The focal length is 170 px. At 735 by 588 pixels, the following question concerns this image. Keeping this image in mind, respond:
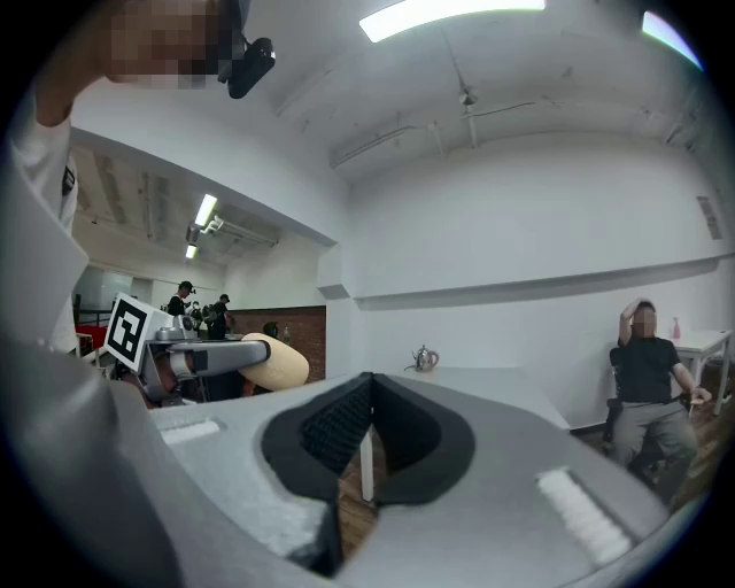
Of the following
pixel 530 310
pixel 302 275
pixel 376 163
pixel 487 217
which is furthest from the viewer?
pixel 302 275

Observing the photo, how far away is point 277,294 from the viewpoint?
105.60 inches

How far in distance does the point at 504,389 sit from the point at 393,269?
1251 millimetres

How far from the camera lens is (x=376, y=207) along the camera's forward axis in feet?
5.943

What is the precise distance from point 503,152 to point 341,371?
2736mm

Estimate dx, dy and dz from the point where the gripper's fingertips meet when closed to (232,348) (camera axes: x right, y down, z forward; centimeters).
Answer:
(-14.0, 0.7, 4.1)

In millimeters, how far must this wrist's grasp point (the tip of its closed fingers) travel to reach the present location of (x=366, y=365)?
1809

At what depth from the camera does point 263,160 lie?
42.35 inches

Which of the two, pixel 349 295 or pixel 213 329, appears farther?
pixel 213 329

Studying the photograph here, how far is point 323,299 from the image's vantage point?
6.908ft

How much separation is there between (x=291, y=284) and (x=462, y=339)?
2.364 meters

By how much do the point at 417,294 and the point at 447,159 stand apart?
4.741 feet

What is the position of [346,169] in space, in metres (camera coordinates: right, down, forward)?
(-0.329, -1.450, 1.827)

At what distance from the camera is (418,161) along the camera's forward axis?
5.377 ft

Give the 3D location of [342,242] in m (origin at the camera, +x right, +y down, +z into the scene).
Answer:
(-0.329, -0.509, 1.802)

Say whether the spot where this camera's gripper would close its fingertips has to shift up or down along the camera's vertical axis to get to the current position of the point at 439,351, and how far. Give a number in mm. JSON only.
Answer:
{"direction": "down", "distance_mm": 477}

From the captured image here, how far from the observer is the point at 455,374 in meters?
1.147

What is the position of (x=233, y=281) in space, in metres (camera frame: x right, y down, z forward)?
(-3.821, -0.238, 4.012)

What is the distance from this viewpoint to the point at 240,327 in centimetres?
352.7

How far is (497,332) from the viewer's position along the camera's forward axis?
1.186 metres

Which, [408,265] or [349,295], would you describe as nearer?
[408,265]

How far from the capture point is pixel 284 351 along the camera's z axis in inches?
7.63

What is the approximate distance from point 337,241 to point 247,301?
2.921 metres

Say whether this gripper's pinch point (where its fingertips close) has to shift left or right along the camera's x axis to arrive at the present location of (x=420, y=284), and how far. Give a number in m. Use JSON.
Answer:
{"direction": "right", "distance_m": 0.403}

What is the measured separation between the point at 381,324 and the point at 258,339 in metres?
1.589

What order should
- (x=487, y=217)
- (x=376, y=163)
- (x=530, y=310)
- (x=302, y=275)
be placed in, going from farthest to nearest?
(x=302, y=275) > (x=376, y=163) > (x=487, y=217) > (x=530, y=310)

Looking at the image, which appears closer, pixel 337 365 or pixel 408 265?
pixel 408 265
